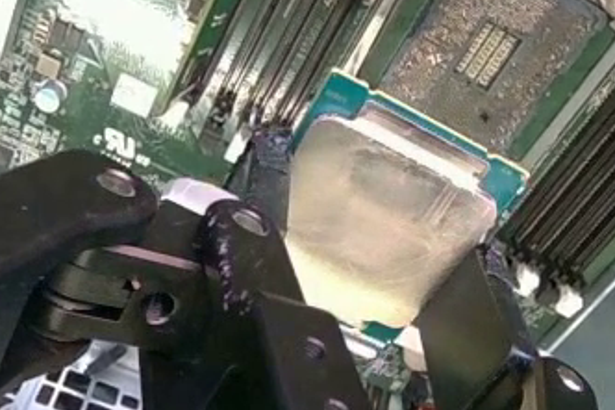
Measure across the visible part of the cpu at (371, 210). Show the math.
Actual size: about 4.0 cm
Edges: (290, 166), (459, 258)
Size in the image = sqrt((459 - 290)^2 + (258 - 166)^2) = 192 px
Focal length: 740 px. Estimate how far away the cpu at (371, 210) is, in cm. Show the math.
Depth = focal length * actual size / size in the image = 740 * 4.0 / 192 = 15.4 cm
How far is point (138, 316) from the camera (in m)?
0.104
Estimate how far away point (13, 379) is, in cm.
9.3
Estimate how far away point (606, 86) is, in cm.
24.1
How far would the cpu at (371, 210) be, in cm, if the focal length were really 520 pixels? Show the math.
Depth = focal length * actual size / size in the image = 520 * 4.0 / 192 = 10.8 cm
